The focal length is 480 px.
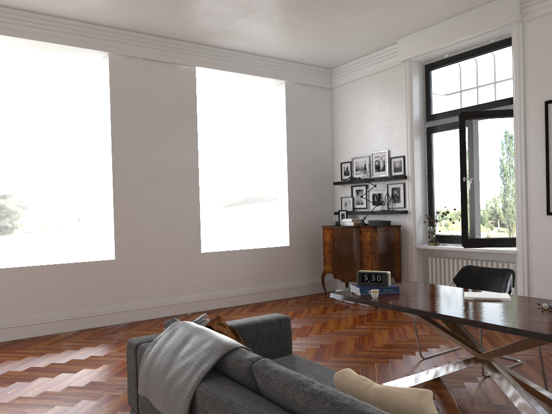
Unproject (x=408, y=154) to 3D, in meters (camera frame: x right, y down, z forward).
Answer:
(2.00, -0.94, 7.18)

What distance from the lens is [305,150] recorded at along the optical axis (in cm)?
831

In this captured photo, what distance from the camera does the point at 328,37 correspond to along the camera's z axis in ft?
23.0

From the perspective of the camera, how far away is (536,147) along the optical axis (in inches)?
223

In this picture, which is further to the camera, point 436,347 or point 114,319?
point 114,319

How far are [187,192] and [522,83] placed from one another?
464 cm

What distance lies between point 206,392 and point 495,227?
5.03m

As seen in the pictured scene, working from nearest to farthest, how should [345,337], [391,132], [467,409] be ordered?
[467,409], [345,337], [391,132]

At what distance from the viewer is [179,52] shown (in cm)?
695

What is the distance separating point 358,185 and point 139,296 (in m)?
3.94

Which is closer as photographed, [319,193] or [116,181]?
[116,181]

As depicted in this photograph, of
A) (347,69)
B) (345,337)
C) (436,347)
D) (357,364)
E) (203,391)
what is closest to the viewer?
(203,391)

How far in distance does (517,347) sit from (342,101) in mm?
6014

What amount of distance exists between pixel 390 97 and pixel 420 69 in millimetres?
586

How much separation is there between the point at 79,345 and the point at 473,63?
6.23 meters

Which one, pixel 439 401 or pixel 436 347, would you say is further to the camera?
pixel 436 347

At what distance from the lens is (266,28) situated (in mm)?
6612

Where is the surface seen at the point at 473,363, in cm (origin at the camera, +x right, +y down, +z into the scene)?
(145, 107, 350)

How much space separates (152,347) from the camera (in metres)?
2.91

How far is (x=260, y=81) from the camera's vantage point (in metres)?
8.00

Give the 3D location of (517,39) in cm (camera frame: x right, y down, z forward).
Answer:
(291, -215, 577)

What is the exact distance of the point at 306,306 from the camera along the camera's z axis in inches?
286

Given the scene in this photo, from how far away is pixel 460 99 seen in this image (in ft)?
22.3
